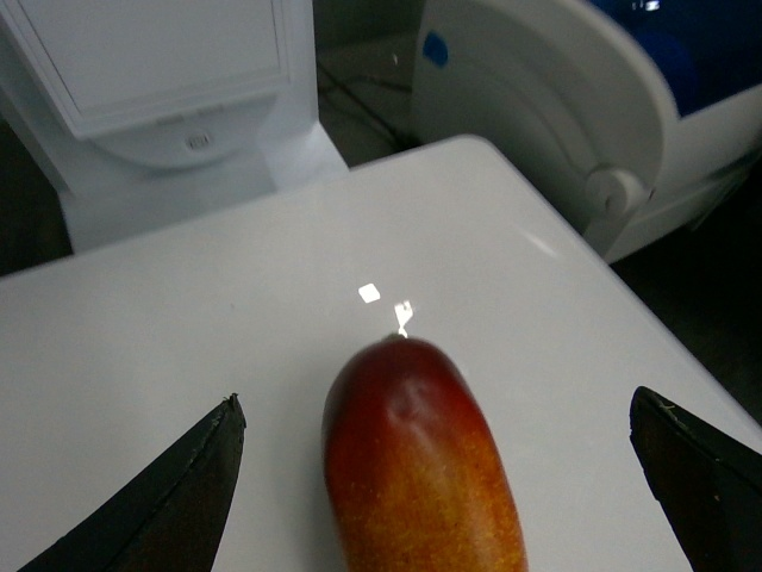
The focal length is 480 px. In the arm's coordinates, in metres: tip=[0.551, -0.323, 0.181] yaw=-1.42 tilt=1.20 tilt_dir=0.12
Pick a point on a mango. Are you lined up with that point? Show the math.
Mango: pixel (417, 478)
Where the gripper would land if it went straight down: (411, 483)
Error right in the image ≈ 0.001 m
Error up in the image ≈ 0.002 m
Image right, in the arm's axes = (cos(yaw), sin(yaw)) = (cos(-1.42), sin(-1.42)) = (0.150, -0.989)
Image up, in the arm's axes = (-sin(yaw), cos(yaw)) = (0.989, 0.150)
Move = error right × image right + error up × image up = 0.001 × (0.150, -0.989) + 0.002 × (0.989, 0.150) = (0.002, -0.001) m
New position = tip + move = (0.551, -0.323) + (0.002, -0.001) = (0.553, -0.324) m
Length of the move = √(0.002² + (-0.001)²) = 0.002 m
Lined up (within 0.02 m)? 0.002 < 0.02, so yes
